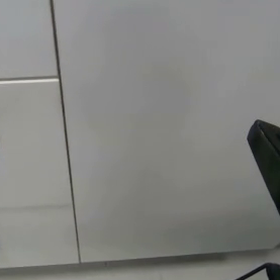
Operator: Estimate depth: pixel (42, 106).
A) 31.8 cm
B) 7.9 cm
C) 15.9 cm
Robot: A) 31.8 cm
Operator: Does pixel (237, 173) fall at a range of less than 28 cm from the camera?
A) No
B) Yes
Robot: A) No
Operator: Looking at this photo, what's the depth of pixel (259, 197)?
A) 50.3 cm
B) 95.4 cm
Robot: A) 50.3 cm
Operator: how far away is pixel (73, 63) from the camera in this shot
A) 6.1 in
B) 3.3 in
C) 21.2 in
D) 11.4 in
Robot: D) 11.4 in
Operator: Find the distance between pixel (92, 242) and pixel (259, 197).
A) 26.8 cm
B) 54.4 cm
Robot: A) 26.8 cm
